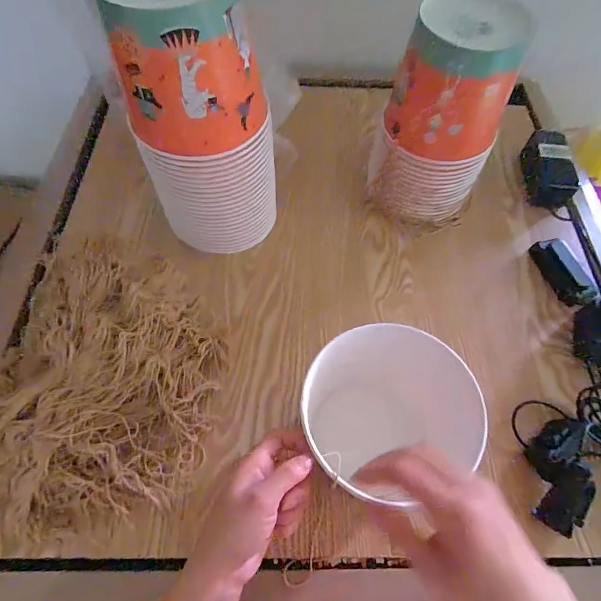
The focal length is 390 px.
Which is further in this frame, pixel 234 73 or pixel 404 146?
pixel 404 146

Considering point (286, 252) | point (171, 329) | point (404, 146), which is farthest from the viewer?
point (286, 252)

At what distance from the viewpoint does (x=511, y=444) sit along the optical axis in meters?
0.45

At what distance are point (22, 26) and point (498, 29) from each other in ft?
2.57

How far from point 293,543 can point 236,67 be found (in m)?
0.49

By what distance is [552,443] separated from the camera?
0.43m

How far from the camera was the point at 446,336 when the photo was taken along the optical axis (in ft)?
1.67

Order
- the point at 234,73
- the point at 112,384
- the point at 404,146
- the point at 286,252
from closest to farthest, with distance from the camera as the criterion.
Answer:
the point at 234,73, the point at 112,384, the point at 404,146, the point at 286,252

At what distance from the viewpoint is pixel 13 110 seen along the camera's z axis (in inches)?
30.07

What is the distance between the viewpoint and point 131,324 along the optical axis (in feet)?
1.51

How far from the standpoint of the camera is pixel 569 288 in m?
0.54

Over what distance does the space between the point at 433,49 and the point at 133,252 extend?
0.46m

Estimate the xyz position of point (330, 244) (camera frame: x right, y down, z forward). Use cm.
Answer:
(4.5, -8.3, 58.2)

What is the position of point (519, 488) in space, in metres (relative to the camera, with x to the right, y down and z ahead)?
(0.248, 0.213, 0.427)

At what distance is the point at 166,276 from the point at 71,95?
0.54 meters

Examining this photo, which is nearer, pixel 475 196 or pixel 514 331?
pixel 514 331

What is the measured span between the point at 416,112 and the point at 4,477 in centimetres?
62.3

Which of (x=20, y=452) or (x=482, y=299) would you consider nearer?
(x=20, y=452)

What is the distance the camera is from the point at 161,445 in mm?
430

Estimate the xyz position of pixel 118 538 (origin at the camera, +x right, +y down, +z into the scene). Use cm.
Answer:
(-19.1, 25.0, 40.2)

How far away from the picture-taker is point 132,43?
353 mm

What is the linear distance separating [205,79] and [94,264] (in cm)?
30.0

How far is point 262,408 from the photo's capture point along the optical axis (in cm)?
47.6
